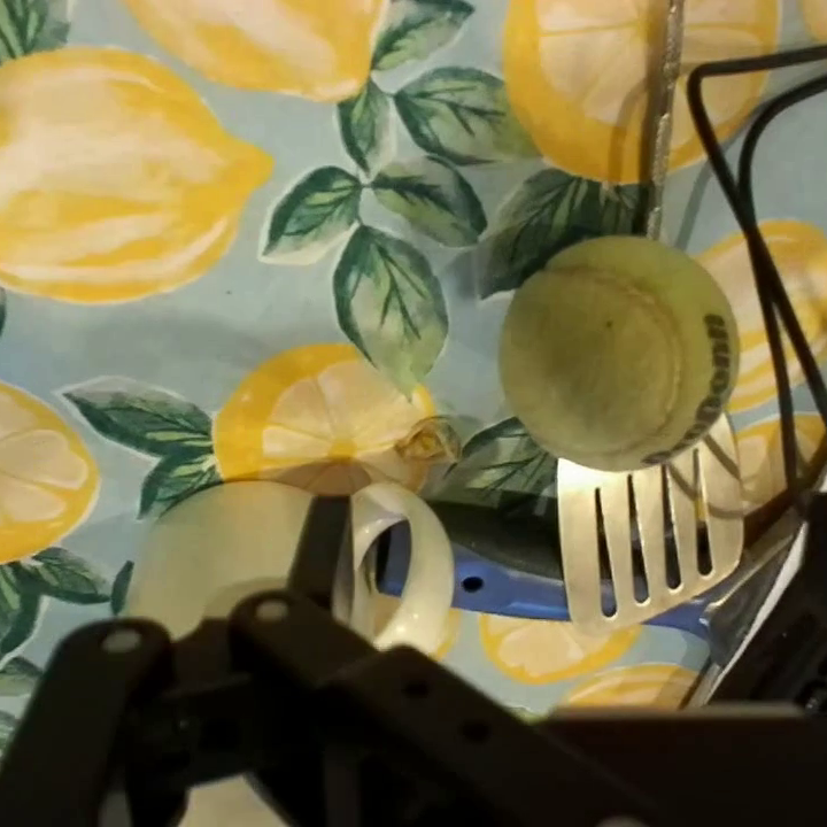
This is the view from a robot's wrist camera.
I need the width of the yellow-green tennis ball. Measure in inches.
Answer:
The yellow-green tennis ball is roughly 2.4 inches across.
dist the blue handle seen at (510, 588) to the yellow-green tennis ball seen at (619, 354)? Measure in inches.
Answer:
The distance from the blue handle to the yellow-green tennis ball is 4.3 inches.
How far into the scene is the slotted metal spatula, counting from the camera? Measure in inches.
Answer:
From the lens, the slotted metal spatula is about 11.5 inches away.
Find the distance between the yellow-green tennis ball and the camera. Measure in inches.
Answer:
Along the camera's viewing axis, the yellow-green tennis ball is 8.2 inches out.
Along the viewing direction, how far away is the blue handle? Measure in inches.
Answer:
In camera coordinates, the blue handle has a depth of 11.2 inches.
